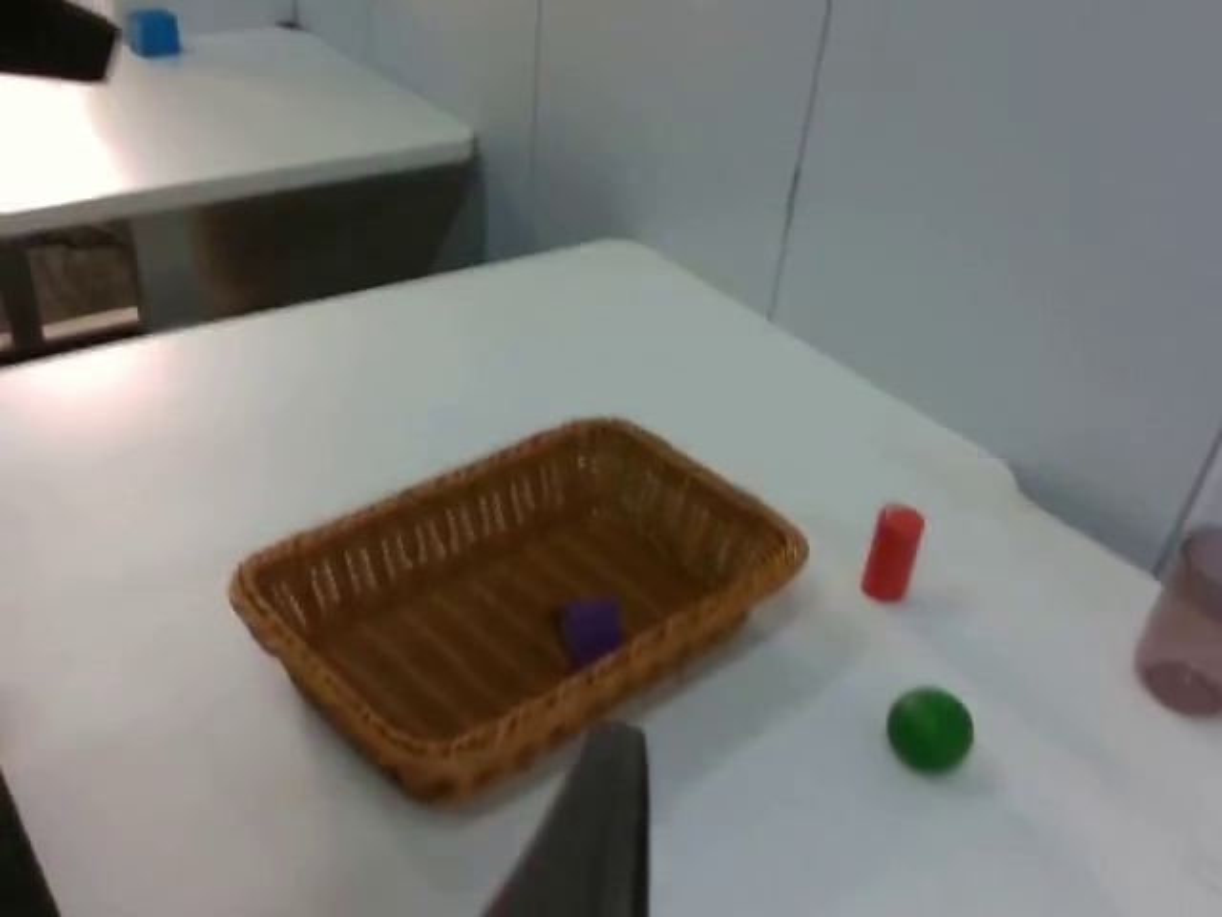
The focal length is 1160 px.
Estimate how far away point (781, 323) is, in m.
1.078
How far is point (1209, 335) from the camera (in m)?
0.751
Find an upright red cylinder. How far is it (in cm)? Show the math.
Position in the image: (890, 554)
Opposite edges: (881, 600), (905, 505)
Size in the image = sqrt((905 - 881)^2 + (600 - 505)^2) = 98 px
Physical size ≈ 6.5 cm
Depth = focal length * physical size / size in the image = 1160 * 6.5 / 98 = 76.9 cm
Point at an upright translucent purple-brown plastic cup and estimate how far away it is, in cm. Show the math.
Position in the image: (1188, 631)
Opposite edges: (1178, 554), (1178, 711)
Size in the image = 711 - 554 = 157 px
Physical size ≈ 9.5 cm
Depth = focal length * physical size / size in the image = 1160 * 9.5 / 157 = 70.2 cm
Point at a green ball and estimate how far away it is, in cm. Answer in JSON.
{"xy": [930, 730], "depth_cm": 61.0}
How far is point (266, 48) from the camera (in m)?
1.681
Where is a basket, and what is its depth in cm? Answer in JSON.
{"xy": [514, 470], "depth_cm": 74.3}
